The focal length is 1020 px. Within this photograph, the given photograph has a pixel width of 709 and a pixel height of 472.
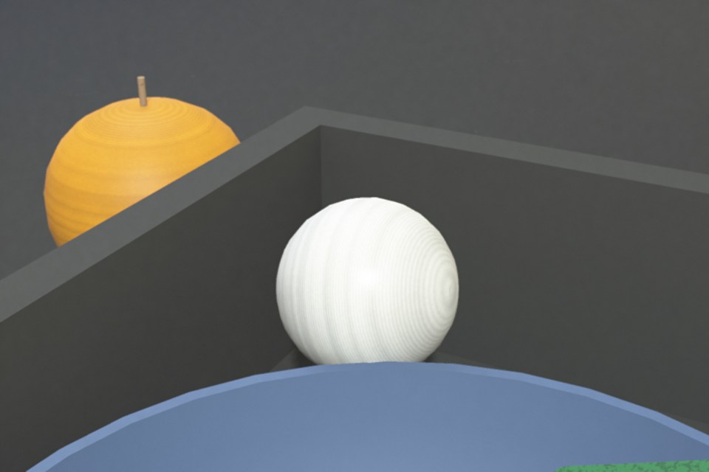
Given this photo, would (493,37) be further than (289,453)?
Yes

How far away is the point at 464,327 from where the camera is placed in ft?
1.07

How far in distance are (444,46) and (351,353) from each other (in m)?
0.48

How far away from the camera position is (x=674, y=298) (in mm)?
290

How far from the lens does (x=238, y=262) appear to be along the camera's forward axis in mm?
295

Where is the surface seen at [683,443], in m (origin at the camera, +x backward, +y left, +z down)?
(-0.202, -0.065, 0.041)

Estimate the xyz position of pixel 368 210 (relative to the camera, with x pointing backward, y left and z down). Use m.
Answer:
(-0.229, -0.003, -0.006)

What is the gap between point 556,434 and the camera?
0.716 ft

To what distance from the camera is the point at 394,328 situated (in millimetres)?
221

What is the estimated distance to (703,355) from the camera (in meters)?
0.29

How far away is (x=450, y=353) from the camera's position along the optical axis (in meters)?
0.34

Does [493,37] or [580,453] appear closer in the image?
[580,453]

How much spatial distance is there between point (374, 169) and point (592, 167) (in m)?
0.07

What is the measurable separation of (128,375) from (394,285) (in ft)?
0.26

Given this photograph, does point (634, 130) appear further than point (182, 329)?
Yes

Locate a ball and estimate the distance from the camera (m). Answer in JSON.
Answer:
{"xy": [367, 285], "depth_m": 0.219}

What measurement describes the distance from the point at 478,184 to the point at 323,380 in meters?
0.10

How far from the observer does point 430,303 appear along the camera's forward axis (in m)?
0.22
